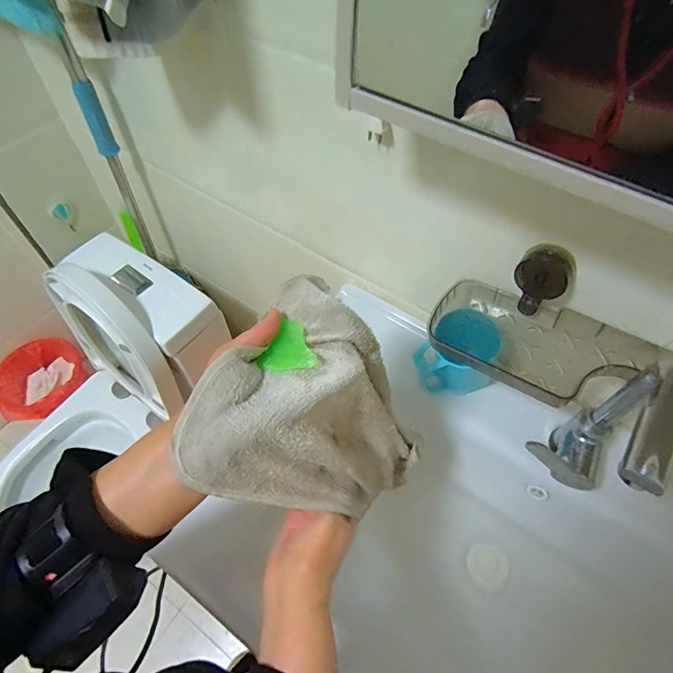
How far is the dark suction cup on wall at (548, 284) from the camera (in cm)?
48.8
